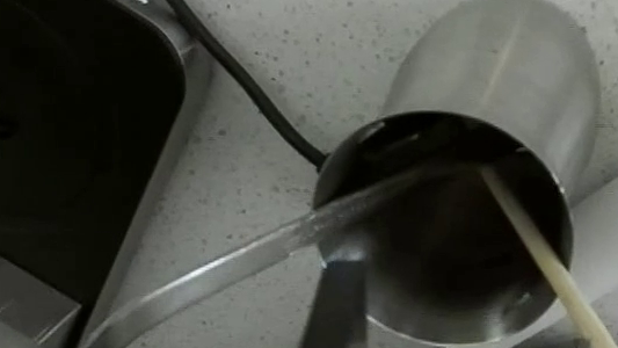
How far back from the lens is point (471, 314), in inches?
~11.3 in.
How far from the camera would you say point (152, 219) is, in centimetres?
~49.3 cm.
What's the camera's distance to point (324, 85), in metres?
~0.423 m.
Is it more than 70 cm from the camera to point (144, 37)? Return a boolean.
False
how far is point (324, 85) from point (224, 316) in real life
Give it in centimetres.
~16.2 cm.
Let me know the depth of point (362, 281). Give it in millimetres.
~148 mm.
